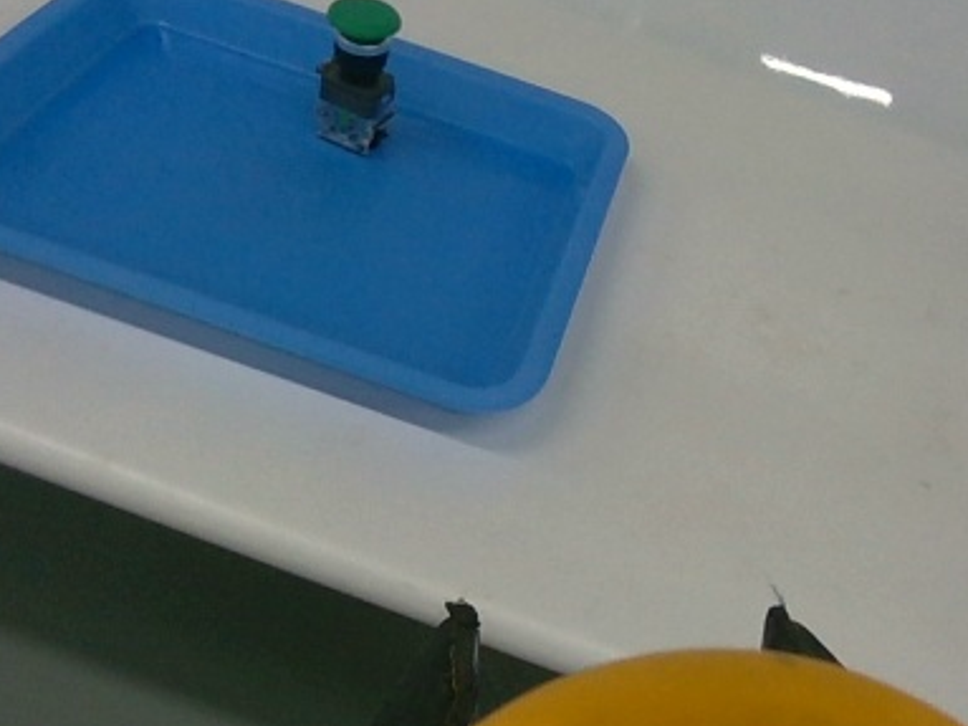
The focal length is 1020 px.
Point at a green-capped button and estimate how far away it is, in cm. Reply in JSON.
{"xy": [360, 18], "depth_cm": 51.2}
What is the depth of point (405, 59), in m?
0.585
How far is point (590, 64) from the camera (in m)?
0.683
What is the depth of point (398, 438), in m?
0.442
